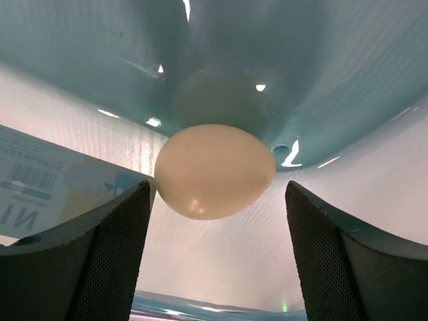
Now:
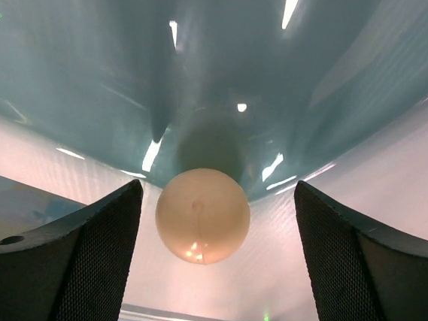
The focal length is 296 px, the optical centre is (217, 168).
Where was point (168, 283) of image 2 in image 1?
[191, 271]
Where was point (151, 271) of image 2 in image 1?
[175, 259]
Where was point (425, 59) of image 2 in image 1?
out of view
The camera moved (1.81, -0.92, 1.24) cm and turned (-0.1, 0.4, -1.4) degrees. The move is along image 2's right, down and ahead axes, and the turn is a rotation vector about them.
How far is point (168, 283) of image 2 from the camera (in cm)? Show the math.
Match in image 1: (191, 271)
Lens distortion: small
Corrected for the turn = (191, 271) rotated by (0.1, -0.4, 1.4) degrees = (186, 270)
Shift in x = 186 - 168 = 18 px
Pixels from centre = 186 - 217 = -31 px
Depth = (focal length * move right - pixels from centre * move ahead) / shift = (296 * 1.81 - (-31) * 1.24) / 18 = (535.76 - (-38.44)) / 18 = 574.2 / 18 = 31.9 cm
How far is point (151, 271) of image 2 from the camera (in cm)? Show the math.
Match in image 1: (175, 259)
Lens distortion: small
Corrected for the turn = (175, 259) rotated by (0.1, -0.4, 1.4) degrees = (171, 257)
Shift in x = 171 - 151 = 20 px
Pixels from centre = 171 - 217 = -46 px
Depth = (focal length * move right - pixels from centre * move ahead) / shift = (296 * 1.81 - (-46) * 1.24) / 20 = (535.76 - (-57.04)) / 20 = 592.8 / 20 = 29.6 cm
